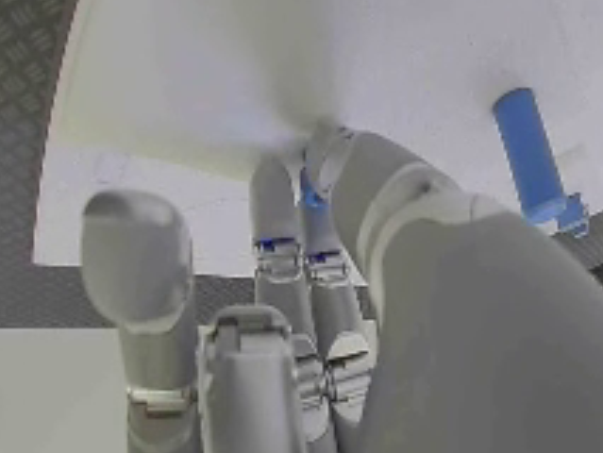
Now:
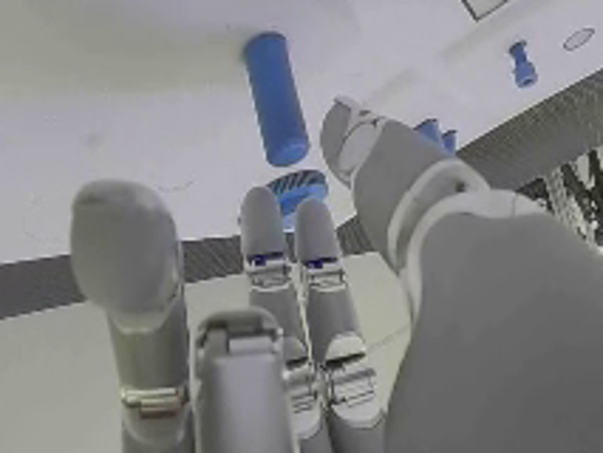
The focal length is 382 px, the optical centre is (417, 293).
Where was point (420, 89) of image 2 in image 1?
[581, 163]
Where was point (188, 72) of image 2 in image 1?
[420, 102]
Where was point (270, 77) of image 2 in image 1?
[522, 134]
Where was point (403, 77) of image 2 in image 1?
[577, 151]
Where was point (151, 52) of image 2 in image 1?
[400, 69]
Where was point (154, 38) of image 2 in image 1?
[413, 55]
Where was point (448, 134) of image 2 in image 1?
[584, 210]
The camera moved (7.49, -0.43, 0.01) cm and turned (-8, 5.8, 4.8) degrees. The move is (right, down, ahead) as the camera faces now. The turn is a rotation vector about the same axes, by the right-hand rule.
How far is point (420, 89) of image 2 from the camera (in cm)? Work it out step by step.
Same point in image 1: (581, 163)
Lens distortion: too large to triangulate
Depth by eye ~ 22.4 cm
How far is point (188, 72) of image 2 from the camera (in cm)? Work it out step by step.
Same point in image 1: (420, 102)
Lens distortion: too large to triangulate
Depth by eye ~ 12.9 cm
